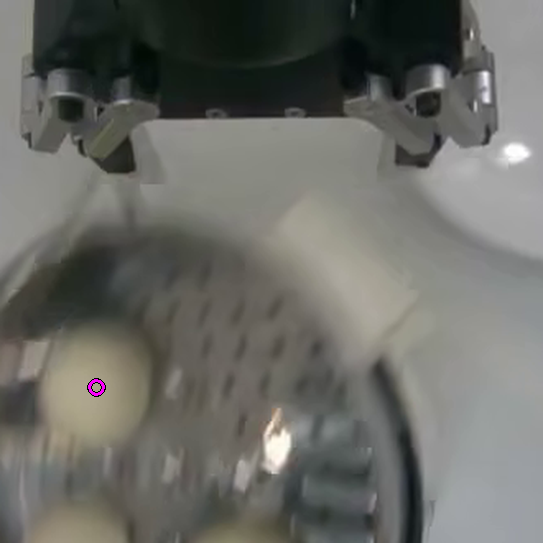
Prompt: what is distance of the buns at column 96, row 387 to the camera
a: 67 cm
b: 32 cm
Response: b: 32 cm

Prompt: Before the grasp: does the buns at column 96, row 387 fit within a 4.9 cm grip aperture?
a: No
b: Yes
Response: a: No

